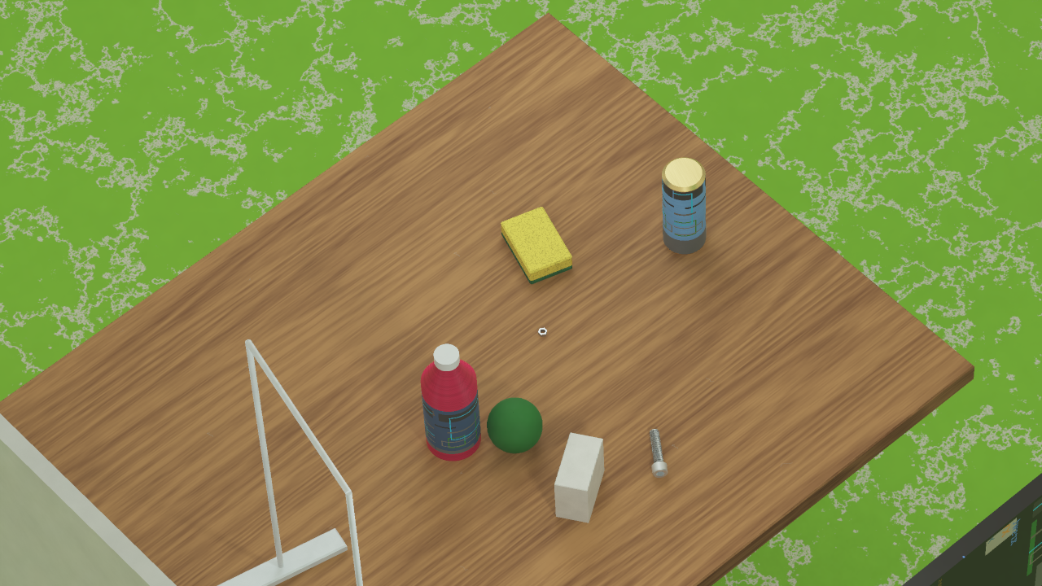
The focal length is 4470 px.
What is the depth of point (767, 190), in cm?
647.1
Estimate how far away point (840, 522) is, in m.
6.123
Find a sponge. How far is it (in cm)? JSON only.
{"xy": [536, 245], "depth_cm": 548.4}
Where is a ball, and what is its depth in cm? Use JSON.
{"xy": [514, 425], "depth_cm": 528.1}
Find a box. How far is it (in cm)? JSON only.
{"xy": [579, 478], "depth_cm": 522.3}
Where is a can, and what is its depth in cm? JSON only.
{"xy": [684, 206], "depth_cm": 541.5}
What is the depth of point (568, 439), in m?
5.256
